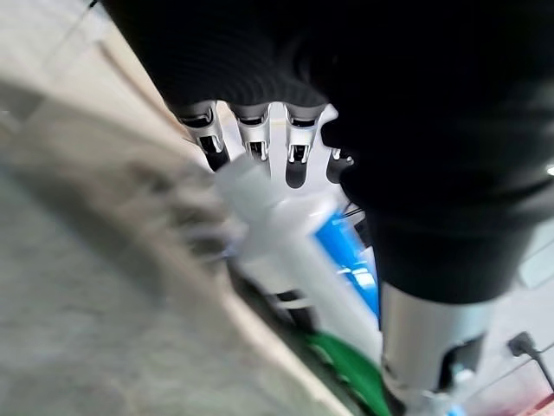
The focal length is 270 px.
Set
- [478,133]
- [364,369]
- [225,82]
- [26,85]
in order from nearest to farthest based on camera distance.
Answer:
[478,133], [225,82], [26,85], [364,369]

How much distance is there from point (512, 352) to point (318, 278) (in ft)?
3.00

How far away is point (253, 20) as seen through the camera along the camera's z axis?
0.163 feet

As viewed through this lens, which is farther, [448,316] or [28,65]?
[28,65]

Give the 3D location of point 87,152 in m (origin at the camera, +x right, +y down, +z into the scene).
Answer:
(-0.079, -0.029, 0.110)

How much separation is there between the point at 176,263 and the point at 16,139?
72mm

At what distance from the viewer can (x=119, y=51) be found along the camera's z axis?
0.418ft

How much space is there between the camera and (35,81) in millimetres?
104

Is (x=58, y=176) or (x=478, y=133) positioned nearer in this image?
(x=478, y=133)

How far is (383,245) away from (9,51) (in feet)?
0.49

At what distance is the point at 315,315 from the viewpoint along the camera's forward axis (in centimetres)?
13.3

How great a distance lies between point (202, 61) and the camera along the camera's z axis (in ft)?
0.20

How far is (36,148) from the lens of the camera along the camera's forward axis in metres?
0.10

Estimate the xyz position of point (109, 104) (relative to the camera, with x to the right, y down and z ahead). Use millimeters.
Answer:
(-77, -53, 120)

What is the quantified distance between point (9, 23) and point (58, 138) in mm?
49

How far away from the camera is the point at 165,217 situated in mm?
121

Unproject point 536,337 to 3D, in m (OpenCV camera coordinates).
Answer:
(0.684, 0.306, 0.729)

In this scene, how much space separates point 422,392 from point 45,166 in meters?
0.15

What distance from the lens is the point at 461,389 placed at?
74mm

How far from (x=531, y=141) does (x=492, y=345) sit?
925 mm

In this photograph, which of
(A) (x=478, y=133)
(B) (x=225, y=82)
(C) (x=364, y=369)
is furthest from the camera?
(C) (x=364, y=369)

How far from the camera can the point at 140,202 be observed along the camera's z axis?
0.384 ft

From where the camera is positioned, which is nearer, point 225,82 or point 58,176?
point 225,82
